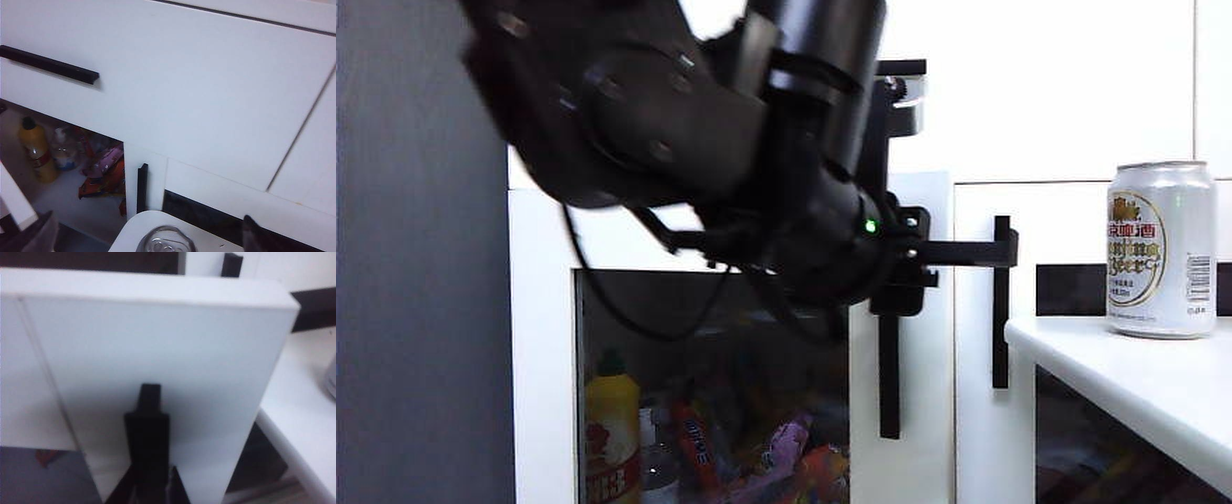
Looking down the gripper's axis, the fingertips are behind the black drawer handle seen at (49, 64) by 21.2 centimetres.
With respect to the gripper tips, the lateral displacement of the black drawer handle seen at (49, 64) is 13.7 centimetres left.
